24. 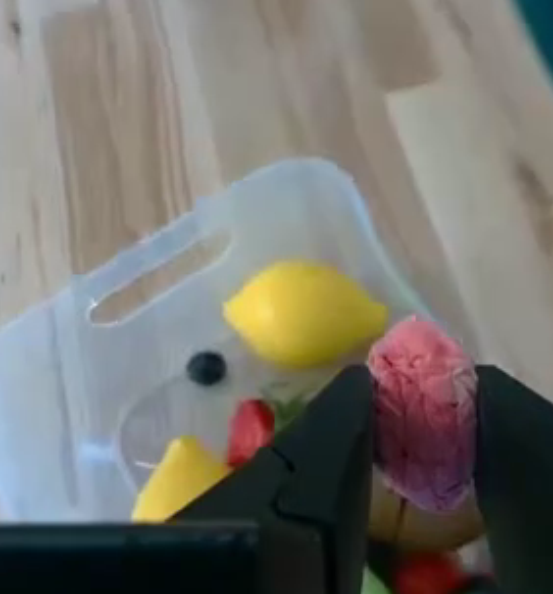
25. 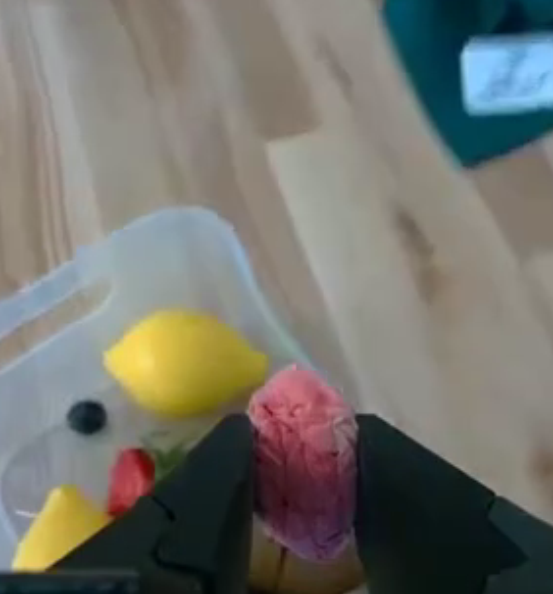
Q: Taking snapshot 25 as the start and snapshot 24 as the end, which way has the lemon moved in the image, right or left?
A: Right.
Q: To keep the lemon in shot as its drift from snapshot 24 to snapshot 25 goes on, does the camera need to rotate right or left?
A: Left.
